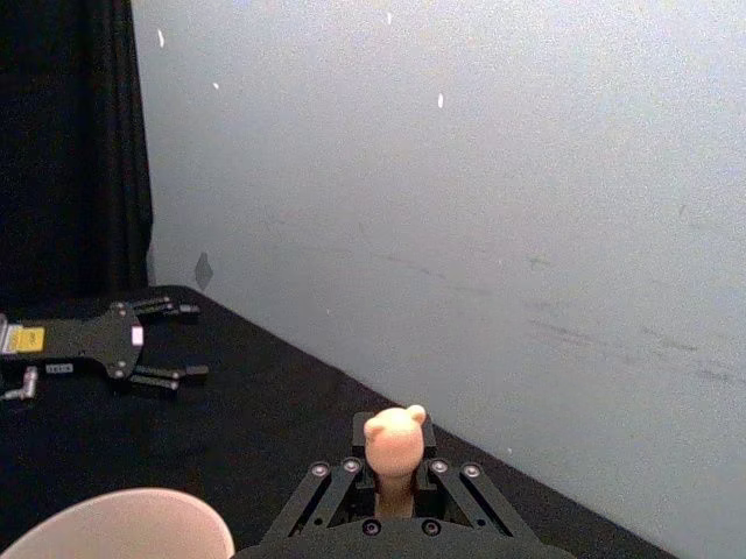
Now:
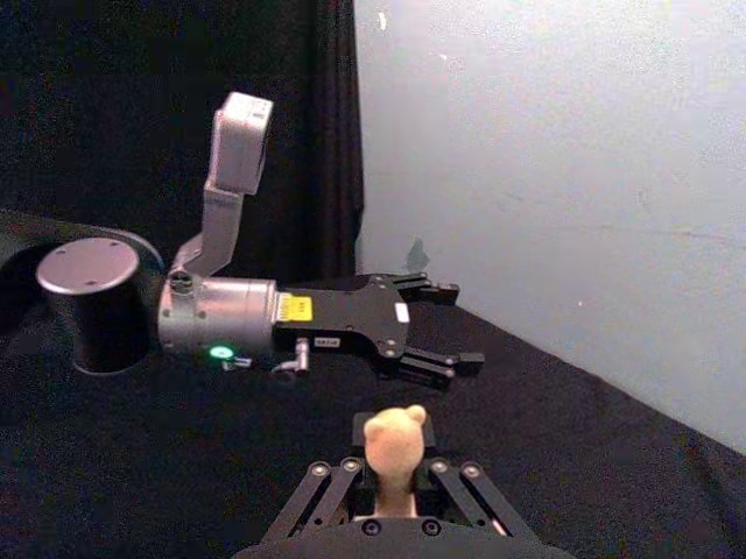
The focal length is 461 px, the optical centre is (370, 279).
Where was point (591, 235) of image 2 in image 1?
[331, 256]
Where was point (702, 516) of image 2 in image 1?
hidden
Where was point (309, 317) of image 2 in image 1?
[40, 347]
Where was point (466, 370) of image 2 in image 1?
[193, 382]
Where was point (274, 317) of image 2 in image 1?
[2, 349]
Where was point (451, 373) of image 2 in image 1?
[176, 385]
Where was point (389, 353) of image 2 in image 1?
[118, 374]
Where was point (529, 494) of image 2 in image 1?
[258, 473]
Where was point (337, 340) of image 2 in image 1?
[70, 366]
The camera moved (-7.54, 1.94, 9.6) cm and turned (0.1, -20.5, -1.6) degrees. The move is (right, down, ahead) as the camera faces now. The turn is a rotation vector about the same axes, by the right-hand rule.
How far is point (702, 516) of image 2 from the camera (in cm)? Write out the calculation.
In image 1: hidden, so can't triangulate
Estimated depth ≈ 33.1 cm
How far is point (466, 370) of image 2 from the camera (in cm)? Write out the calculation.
In image 1: (193, 382)
Lens distortion: small
Without the rotation = (193, 382) rotated by (-0.1, 20.5, 1.6) degrees = (363, 373)
Disparity in x = 363 - 466 = -103 px
Pixels from centre = 363 - 370 = -7 px
Depth = (focal length · move right - pixels from centre · move ahead) / disparity = (461 · (-7.54) - (-7) · 9.6) / (-103) = (-3475.94 - (-67.2)) / (-103) = -3408.74 / (-103) = 33.1 cm
